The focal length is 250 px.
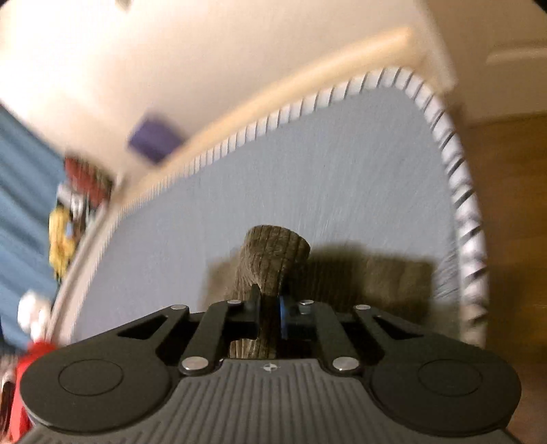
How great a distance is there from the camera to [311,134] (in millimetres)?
405

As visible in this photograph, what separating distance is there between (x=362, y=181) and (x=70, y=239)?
160.0cm

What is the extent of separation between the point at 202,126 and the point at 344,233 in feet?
3.593

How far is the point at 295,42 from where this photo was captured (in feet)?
2.279

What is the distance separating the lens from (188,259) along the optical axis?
45.4 centimetres

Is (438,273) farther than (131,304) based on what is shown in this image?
No

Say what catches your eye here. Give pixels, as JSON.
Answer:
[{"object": "pants", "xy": [274, 252]}, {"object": "wooden floor", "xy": [512, 204]}]

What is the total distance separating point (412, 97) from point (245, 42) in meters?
0.718

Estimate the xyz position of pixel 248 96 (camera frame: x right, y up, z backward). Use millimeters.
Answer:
(-97, 547, -943)

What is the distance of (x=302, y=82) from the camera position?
1.559ft

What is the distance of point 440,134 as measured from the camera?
0.758 feet

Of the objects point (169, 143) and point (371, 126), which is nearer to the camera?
point (371, 126)

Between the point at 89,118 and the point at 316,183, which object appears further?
the point at 89,118

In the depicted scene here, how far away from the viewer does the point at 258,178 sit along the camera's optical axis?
43.8 cm

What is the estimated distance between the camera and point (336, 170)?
1.025ft

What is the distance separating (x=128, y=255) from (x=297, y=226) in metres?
0.724

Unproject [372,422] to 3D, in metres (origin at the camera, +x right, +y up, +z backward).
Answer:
(0.019, -0.037, -0.036)

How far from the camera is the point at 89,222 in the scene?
1241 millimetres
